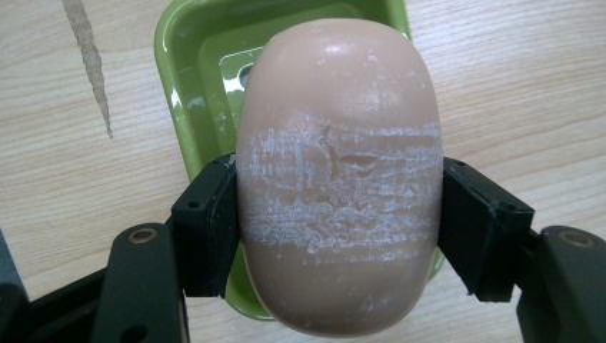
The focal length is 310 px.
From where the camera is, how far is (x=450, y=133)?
149 millimetres

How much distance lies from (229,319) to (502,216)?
14.2cm

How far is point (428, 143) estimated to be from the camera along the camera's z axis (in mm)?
74

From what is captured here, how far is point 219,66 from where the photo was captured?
0.438 ft

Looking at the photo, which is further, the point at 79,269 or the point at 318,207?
the point at 79,269

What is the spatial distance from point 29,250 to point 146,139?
8.7 centimetres

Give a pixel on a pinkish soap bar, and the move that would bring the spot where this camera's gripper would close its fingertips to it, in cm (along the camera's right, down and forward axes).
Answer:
(339, 177), offset (-0.2, -0.1, -4.1)

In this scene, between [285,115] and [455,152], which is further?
[455,152]

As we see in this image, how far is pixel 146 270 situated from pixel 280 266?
0.03 metres

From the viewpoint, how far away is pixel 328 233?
0.07 meters

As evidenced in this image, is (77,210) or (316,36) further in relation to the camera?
(77,210)

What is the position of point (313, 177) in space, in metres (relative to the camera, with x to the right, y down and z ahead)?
(0.002, 0.001, 0.072)

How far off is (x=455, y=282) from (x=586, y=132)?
9.6 centimetres

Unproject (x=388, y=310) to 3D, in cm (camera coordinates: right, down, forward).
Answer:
(2.1, 3.5, 7.8)

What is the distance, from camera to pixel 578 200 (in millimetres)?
152

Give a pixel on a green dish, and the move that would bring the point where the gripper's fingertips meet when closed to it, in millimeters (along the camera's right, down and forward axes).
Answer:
(186, 93), offset (-54, -32, 6)

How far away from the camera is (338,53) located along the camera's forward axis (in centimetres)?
7.3

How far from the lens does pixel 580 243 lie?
0.06m

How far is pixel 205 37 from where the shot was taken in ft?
0.41
